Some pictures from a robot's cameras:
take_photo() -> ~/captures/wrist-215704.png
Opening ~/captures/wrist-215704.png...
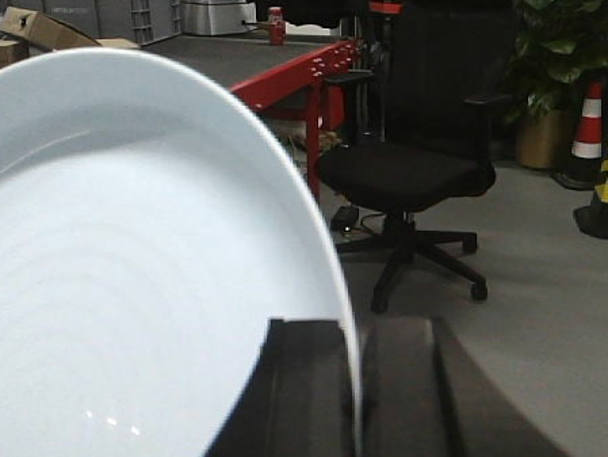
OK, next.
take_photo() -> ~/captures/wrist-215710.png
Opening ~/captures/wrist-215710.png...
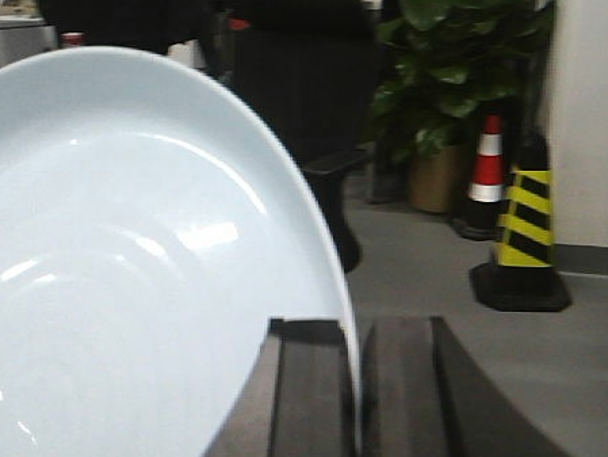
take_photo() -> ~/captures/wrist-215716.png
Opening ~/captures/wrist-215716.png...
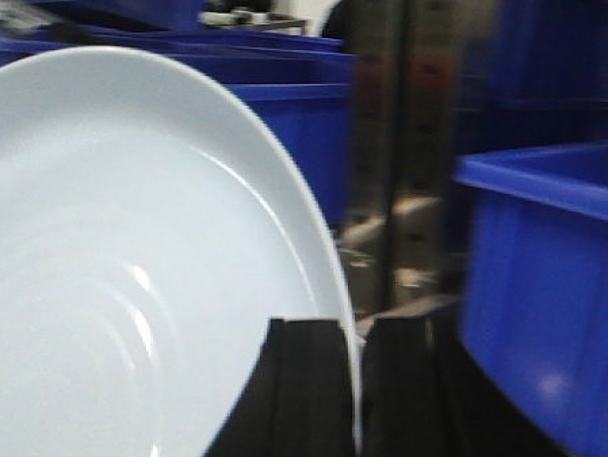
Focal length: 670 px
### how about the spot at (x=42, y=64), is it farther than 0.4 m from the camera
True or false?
False

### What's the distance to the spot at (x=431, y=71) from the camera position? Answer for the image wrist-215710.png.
2.47 m

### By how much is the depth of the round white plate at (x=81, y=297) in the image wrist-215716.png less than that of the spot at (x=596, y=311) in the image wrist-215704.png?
1.93 m

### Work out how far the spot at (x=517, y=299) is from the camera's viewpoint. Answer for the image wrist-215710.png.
2.20 m

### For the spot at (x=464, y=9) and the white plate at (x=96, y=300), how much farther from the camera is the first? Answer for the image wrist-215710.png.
2.27 m

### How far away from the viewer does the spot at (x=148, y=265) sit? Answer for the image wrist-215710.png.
0.18 m

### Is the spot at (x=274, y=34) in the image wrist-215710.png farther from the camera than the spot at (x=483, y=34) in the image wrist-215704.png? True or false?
False

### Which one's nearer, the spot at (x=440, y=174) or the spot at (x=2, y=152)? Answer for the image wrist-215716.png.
The spot at (x=2, y=152)

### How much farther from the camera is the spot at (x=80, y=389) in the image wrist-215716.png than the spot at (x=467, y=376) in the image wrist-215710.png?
0.11 m

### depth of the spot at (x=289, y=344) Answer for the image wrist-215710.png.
0.10 m

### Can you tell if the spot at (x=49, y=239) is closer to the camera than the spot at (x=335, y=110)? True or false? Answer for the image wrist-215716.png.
True

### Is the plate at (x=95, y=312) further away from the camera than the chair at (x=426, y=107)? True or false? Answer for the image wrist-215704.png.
False

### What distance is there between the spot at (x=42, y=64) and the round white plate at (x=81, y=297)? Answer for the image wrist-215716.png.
0.07 m

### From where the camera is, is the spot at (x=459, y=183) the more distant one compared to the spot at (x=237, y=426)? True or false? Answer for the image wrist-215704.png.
True

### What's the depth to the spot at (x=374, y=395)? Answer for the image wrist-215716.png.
0.09 m

